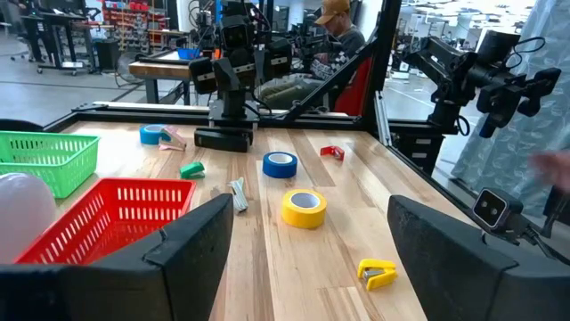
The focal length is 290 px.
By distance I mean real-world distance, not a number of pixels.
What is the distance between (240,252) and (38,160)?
0.40 m

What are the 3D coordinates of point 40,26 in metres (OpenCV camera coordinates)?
(-3.231, -1.786, 3.738)

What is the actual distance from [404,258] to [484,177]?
2255 millimetres

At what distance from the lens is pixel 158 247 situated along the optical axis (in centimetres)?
6.7

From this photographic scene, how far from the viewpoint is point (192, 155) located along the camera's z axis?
58.3cm

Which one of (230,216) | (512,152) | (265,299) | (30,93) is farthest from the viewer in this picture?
(30,93)

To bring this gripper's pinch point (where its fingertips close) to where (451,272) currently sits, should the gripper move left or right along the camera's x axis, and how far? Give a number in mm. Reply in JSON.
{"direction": "right", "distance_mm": 32}

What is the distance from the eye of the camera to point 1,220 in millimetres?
246

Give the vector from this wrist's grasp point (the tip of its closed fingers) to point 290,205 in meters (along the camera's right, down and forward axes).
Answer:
(-0.005, 0.039, 0.284)

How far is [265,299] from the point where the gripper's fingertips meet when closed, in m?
0.22

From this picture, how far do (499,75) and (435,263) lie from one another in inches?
29.51

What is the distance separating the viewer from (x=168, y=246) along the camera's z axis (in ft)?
0.22

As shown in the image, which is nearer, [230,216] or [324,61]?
[230,216]

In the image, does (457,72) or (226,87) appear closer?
(226,87)

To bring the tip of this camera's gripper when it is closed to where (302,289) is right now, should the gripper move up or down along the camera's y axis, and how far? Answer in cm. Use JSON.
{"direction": "down", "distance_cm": 11.6}

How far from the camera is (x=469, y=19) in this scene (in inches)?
105.26

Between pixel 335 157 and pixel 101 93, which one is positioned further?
pixel 101 93

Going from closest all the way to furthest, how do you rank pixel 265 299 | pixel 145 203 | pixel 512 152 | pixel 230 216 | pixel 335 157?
pixel 230 216 → pixel 265 299 → pixel 145 203 → pixel 335 157 → pixel 512 152

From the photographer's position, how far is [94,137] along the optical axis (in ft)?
1.52

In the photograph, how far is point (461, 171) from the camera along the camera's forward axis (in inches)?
83.07

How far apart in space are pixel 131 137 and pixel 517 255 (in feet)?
2.35

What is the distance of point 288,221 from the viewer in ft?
1.33

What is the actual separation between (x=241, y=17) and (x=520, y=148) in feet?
6.49

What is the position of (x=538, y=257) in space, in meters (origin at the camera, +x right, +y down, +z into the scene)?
(0.055, 0.021, 0.062)

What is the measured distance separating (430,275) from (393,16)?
74.0 centimetres

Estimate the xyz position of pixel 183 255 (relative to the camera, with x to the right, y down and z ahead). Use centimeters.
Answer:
(-2.4, 2.1, 6.6)

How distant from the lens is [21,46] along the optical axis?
13.133 ft
